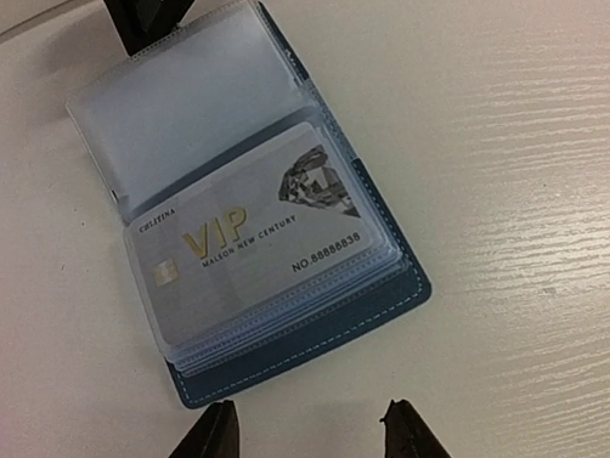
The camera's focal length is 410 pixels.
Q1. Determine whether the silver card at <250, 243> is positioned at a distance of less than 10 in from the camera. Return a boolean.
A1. true

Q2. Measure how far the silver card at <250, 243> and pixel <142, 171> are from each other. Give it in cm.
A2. 6.1 cm

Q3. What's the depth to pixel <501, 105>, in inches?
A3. 5.8 in

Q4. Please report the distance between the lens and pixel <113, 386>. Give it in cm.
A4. 16.5 cm

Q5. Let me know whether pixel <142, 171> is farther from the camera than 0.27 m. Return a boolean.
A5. false

